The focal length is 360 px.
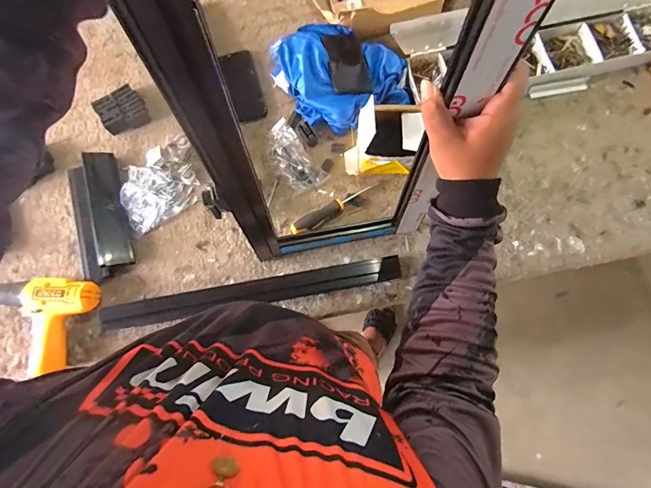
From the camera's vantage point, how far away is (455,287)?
37.6 centimetres

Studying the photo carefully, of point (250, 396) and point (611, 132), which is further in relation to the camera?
point (611, 132)

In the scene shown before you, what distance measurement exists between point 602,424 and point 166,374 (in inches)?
67.66

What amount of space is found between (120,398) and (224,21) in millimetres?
868

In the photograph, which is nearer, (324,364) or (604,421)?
(324,364)

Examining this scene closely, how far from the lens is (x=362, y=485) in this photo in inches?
9.11

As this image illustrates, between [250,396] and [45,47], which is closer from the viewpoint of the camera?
[45,47]

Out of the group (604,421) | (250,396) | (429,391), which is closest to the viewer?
(250,396)

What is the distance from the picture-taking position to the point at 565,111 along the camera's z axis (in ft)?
2.480

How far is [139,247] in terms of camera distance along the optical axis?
27.41 inches

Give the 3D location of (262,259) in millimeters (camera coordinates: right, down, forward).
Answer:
(-121, 29, 693)

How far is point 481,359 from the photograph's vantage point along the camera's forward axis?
0.370 metres

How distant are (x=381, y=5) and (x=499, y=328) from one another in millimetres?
1283

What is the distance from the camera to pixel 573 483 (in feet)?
4.368

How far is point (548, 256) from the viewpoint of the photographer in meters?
0.685

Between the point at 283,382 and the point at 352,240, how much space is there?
415 millimetres

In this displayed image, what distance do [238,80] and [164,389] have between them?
2.224ft

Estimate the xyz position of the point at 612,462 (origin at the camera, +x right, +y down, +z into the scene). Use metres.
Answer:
(1.061, 0.807, 1.342)

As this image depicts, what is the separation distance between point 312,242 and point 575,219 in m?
0.515

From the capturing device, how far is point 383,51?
29.58 inches

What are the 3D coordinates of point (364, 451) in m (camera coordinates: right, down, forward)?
(0.028, 0.147, 0.258)

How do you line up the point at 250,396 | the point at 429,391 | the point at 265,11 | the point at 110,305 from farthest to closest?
the point at 265,11, the point at 110,305, the point at 429,391, the point at 250,396

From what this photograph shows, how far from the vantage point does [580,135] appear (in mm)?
750
